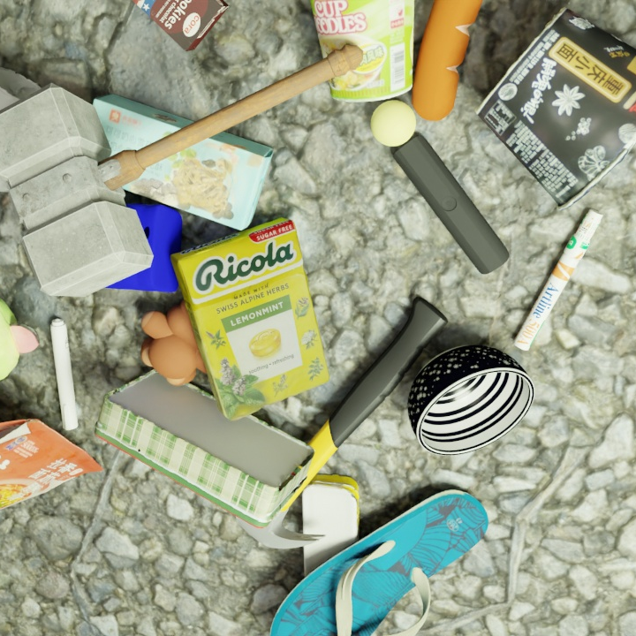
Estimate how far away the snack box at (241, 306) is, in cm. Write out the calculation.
Edge pixels: (232, 234), (283, 399)
True size across the view ≈ 17.0 cm
Size in the image = √((283 − 232)² + (399 − 234)²) = 173 px
Focal length ≈ 810 px
Depth = focal length × true size / size in the image = 810 × 17.0 / 173 = 79.6 cm
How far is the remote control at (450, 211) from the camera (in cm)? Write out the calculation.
Edge pixels: (405, 142), (498, 267)
True size across the view ≈ 14.5 cm
Size in the image = √((498 − 405)² + (267 − 142)²) = 156 px
Depth = focal length × true size / size in the image = 810 × 14.5 / 156 = 75.3 cm
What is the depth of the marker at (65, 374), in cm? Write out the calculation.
Edge pixels: (57, 317), (70, 431)
True size across the view ≈ 12.7 cm
Size in the image = √((70 − 57)² + (431 − 317)²) = 115 px
Depth = focal length × true size / size in the image = 810 × 12.7 / 115 = 89.5 cm
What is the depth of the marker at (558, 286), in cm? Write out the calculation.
Edge pixels: (596, 211), (519, 349)
True size across the view ≈ 14.9 cm
Size in the image = √((596 − 519)² + (349 − 211)²) = 158 px
Depth = focal length × true size / size in the image = 810 × 14.9 / 158 = 76.4 cm
